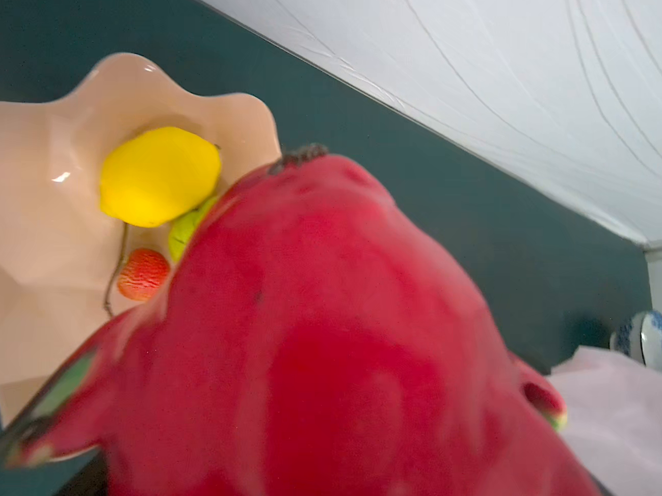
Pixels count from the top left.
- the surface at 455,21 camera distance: 0.312m.
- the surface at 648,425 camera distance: 0.295m.
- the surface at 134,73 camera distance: 0.241m.
